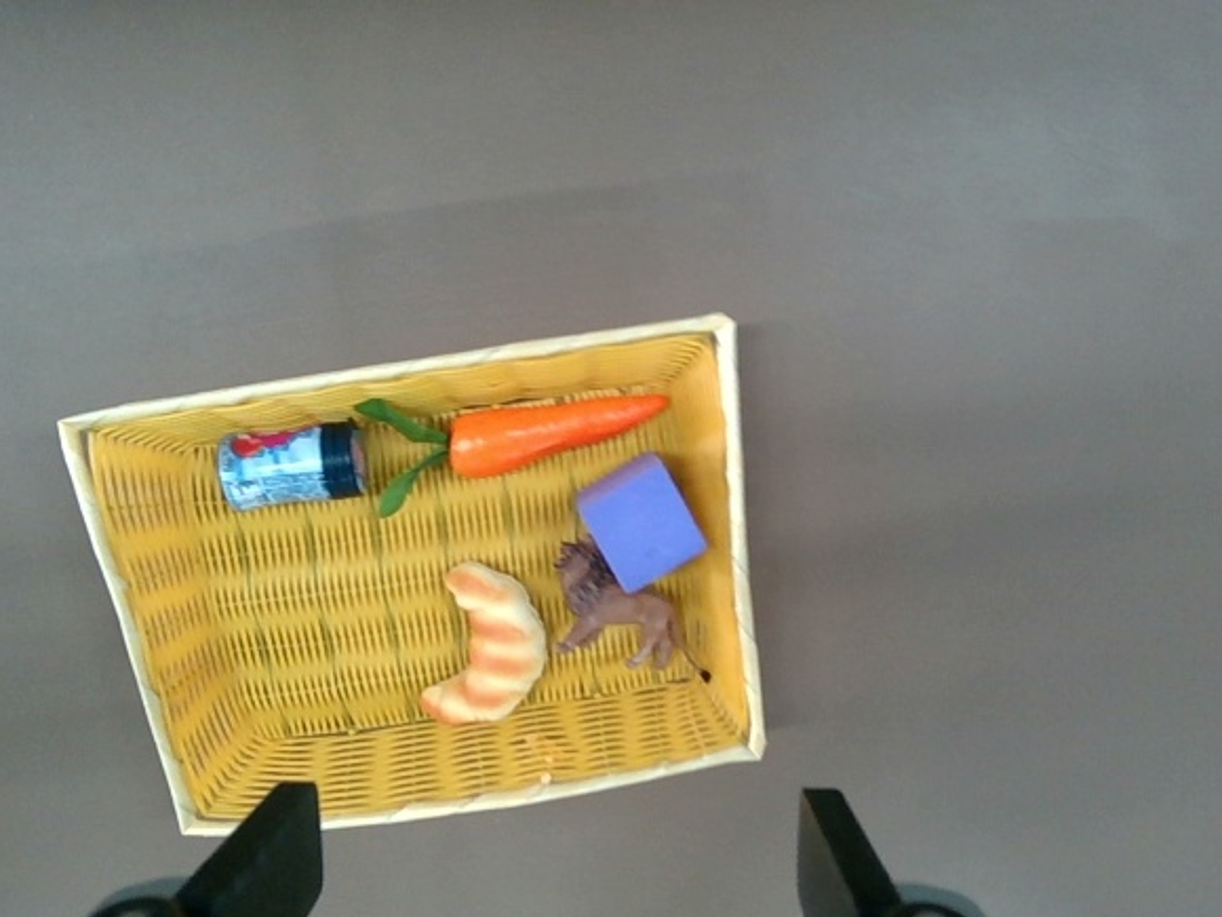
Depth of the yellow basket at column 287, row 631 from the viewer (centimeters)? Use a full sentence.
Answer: The distance from the camera to the yellow basket at column 287, row 631 is 56.0 cm.
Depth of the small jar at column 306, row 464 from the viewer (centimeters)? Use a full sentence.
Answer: The distance from the camera to the small jar at column 306, row 464 is 48.6 cm.
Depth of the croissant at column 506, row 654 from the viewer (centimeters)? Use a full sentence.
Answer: The distance from the camera to the croissant at column 506, row 654 is 53.7 cm.
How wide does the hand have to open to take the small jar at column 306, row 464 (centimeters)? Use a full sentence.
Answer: The small jar at column 306, row 464 measures 4.1 cm across.
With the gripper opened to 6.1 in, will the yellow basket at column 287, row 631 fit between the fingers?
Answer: no
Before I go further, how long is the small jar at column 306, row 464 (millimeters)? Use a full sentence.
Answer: The actual length of the small jar at column 306, row 464 is close to 84 mm.
